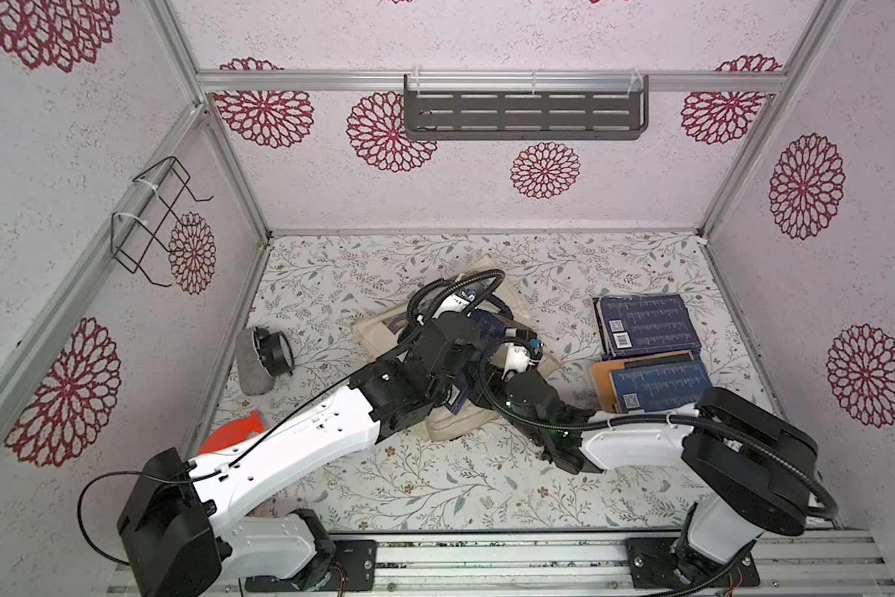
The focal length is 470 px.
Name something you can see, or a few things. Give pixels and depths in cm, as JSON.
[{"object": "blue book held upright", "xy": [625, 325], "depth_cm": 99.2}]
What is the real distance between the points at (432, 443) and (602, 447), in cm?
37.6
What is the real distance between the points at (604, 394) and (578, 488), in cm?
17.6
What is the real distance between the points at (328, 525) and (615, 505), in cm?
49.4
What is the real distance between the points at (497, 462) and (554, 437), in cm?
22.7
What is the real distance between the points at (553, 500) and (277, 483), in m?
0.53
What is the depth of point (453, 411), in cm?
82.7
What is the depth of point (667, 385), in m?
0.89
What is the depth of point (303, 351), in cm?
101.4
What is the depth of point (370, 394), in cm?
53.6
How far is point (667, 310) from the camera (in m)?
1.01
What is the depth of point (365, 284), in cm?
113.0
